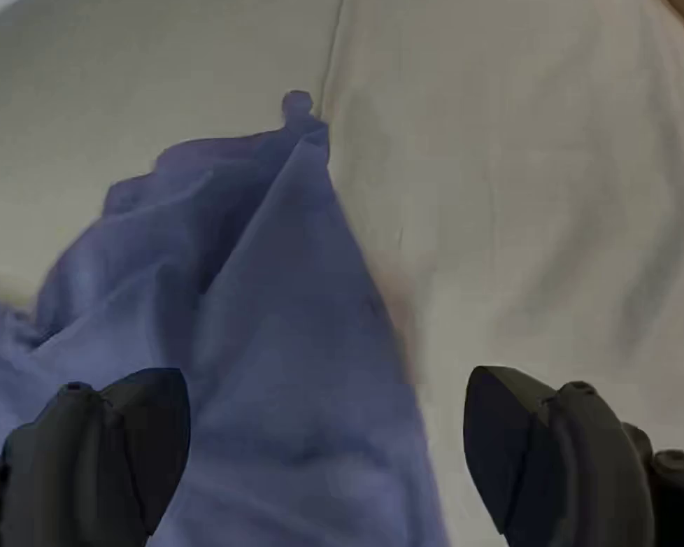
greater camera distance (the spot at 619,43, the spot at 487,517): The spot at 619,43.
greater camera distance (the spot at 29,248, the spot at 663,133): The spot at 29,248.
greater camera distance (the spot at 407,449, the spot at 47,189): The spot at 47,189.
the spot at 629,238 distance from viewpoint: 0.173 metres.
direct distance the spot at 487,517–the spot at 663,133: 0.241 metres.
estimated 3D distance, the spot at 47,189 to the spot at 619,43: 0.451 metres.
